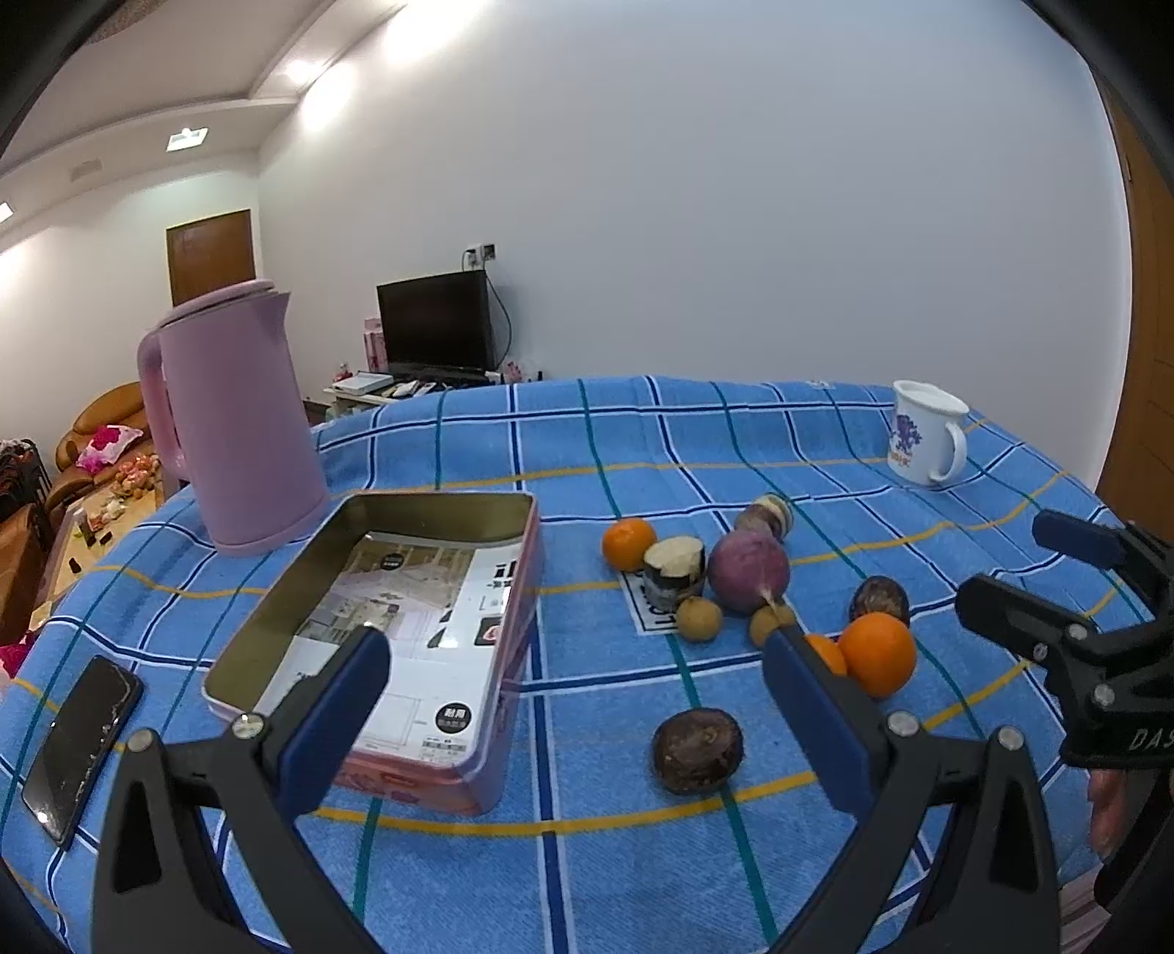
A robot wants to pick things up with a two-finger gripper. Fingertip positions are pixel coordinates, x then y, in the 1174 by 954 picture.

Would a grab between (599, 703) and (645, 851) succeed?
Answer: No

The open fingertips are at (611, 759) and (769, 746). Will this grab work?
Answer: Yes

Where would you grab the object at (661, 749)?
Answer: [[628, 738], [760, 774]]

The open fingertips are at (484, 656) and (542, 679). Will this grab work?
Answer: Yes

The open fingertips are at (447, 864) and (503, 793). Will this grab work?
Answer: No

